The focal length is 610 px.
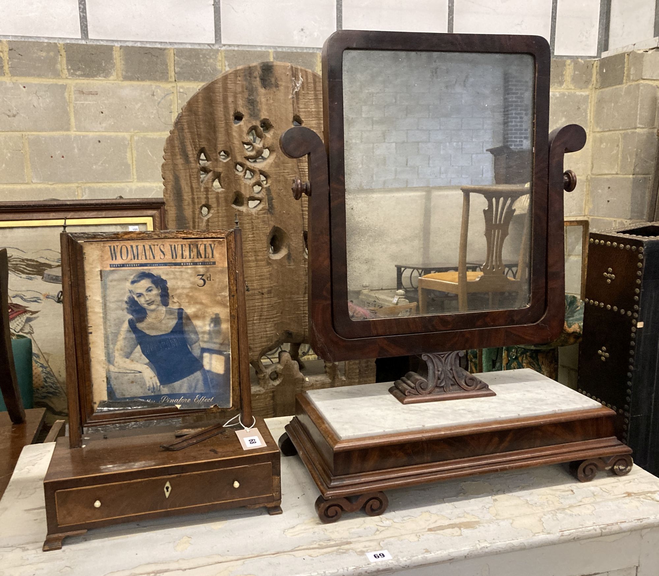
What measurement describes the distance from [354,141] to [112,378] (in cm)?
66

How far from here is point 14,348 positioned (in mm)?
1829

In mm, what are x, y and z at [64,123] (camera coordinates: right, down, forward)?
(-1015, -631, 2322)

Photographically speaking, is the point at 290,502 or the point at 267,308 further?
the point at 267,308

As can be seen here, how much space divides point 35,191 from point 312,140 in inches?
64.1

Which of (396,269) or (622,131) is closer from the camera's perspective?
(396,269)

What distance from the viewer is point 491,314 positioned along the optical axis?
4.29 feet

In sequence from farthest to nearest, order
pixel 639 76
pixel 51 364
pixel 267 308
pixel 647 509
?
1. pixel 639 76
2. pixel 51 364
3. pixel 267 308
4. pixel 647 509

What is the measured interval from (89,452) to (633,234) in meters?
1.44

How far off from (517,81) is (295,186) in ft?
1.69

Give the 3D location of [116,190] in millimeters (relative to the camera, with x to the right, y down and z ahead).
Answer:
(-851, -390, 2428)

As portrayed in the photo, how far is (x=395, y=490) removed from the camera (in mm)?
1230

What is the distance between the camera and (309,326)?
123 cm

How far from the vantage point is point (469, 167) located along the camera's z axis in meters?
1.25

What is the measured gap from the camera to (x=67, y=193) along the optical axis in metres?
2.38

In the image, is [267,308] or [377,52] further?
[267,308]

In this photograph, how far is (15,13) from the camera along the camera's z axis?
2293 mm

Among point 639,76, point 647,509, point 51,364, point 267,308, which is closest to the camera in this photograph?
point 647,509

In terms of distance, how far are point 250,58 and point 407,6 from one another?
76 centimetres

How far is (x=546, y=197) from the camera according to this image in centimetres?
129

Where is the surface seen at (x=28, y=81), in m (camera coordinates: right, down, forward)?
(-1.12, -0.77, 2.26)

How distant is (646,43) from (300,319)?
212cm

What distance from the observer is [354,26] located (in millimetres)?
2664
